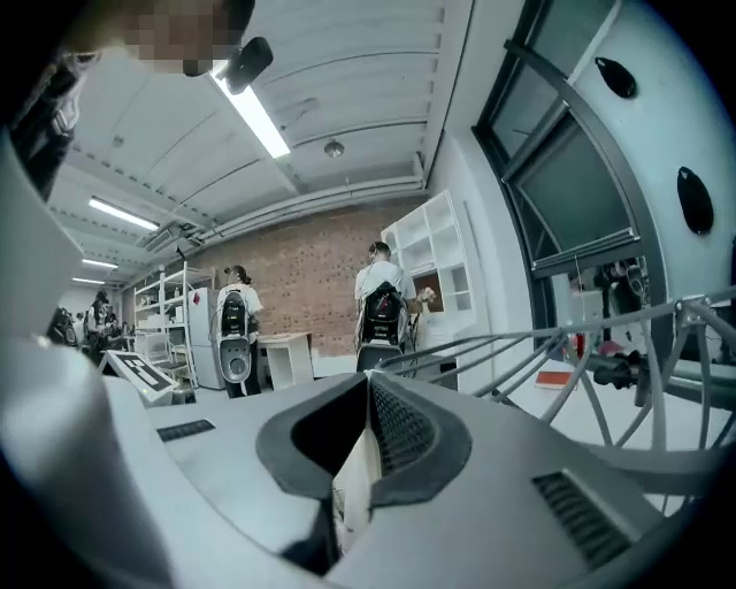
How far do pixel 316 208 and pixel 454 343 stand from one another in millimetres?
2563

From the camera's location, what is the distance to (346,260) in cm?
244.6

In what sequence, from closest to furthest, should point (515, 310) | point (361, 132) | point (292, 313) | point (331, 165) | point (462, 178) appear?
point (515, 310), point (462, 178), point (361, 132), point (331, 165), point (292, 313)

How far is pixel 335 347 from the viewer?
2329 mm

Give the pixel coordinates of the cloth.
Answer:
[352,494]

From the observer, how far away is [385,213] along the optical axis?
2.465 m

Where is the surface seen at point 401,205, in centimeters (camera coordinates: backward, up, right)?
(-245.6, 121.1, 49.8)

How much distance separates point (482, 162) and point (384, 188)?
1.258 m

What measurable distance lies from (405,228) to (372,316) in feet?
4.114

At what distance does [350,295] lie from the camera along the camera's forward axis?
2389 millimetres

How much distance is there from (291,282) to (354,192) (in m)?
1.582

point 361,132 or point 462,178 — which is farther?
point 361,132

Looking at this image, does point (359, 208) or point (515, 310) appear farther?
point (359, 208)

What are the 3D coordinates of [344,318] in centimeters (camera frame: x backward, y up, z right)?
(-236.5, -43.6, -33.2)

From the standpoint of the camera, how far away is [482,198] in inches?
47.28

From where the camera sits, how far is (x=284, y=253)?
2568 mm

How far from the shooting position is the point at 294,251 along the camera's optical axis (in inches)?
100.47

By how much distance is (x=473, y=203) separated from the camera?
1.329 meters
